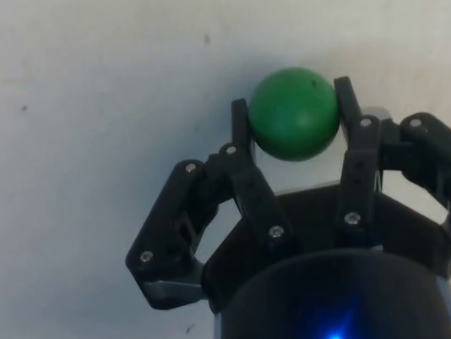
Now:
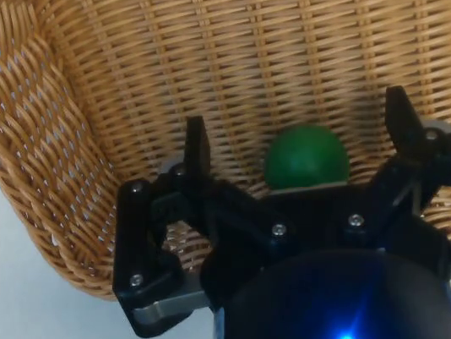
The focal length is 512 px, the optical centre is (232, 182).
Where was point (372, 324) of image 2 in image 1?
on the gripper
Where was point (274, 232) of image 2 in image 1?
moved
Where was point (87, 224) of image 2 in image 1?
out of view
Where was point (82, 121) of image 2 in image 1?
out of view
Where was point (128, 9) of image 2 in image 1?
out of view
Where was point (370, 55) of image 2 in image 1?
out of view
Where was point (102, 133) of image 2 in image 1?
out of view
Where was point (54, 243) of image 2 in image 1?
out of view
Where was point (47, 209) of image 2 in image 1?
out of view
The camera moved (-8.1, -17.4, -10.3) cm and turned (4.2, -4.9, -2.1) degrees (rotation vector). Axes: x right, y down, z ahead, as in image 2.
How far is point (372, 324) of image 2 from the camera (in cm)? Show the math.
Match in image 1: it moves with the camera, so can't triangulate
Depth ~ 10.6 cm
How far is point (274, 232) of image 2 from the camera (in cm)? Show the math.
Match in image 1: it moved, so can't triangulate
Depth ~ 13.7 cm
